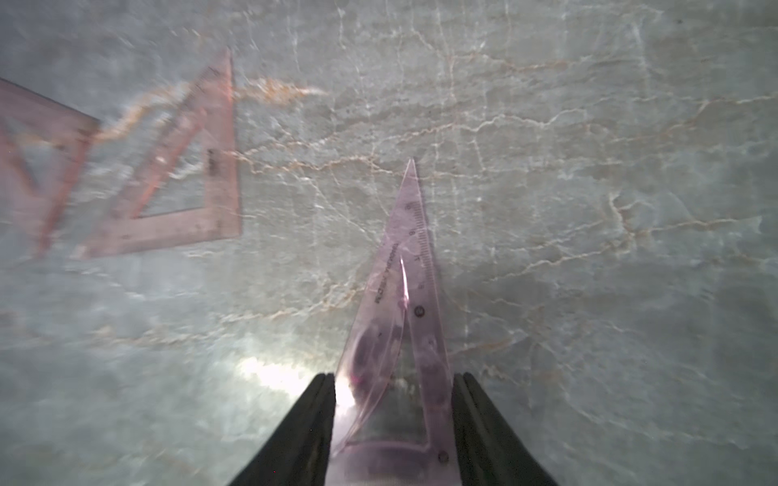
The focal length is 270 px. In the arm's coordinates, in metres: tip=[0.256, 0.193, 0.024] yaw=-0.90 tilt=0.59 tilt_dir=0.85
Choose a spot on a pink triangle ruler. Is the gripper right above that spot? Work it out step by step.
Pink triangle ruler: pixel (415, 252)
Where the gripper would land: (396, 376)
Gap right in the picture ≈ 0.007 m
Gap up in the picture ≈ 0.046 m
Picture right, in the arm's axes = (cos(yaw), sin(yaw)) = (cos(-0.90), sin(-0.90)) = (0.622, -0.783)
Picture up, in the arm's axes = (-sin(yaw), cos(yaw)) = (0.783, 0.622)
Move = gap right × picture right + gap up × picture up = 0.007 × (0.622, -0.783) + 0.046 × (0.783, 0.622) = (0.040, 0.023) m
Target = tip + move = (0.256, 0.193) + (0.040, 0.023) = (0.296, 0.216) m
Length of the move = √(0.040² + 0.023²) = 0.046 m
Lined up (within 0.02 m)? 0.046 ≥ 0.02, so no
